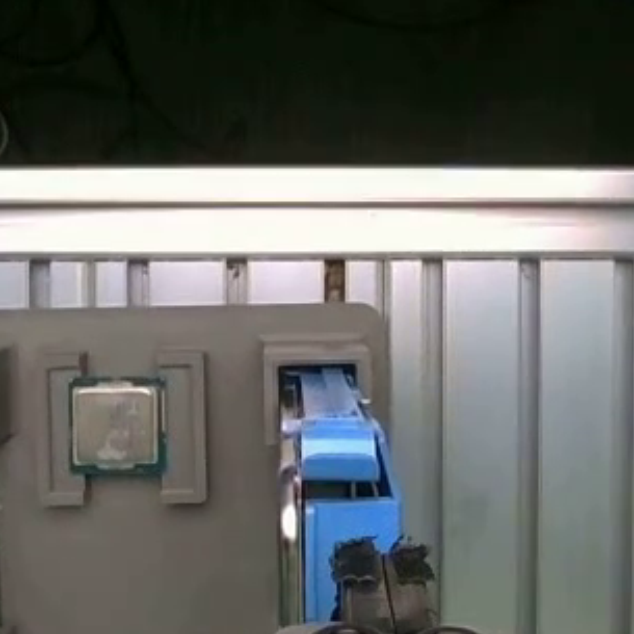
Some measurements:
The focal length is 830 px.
Q: Starting at the disk in the picture, which horizontal direction leads toward the processor chip at (117, 427), right or left?
A: Left.
Q: Moving a pointer leftward across the image, is the disk reached after the processor chip at (117, 427)?
A: No.
Q: Would it be correct to say the processor chip at (117, 427) sits farther from the lens than the disk?
A: Yes.
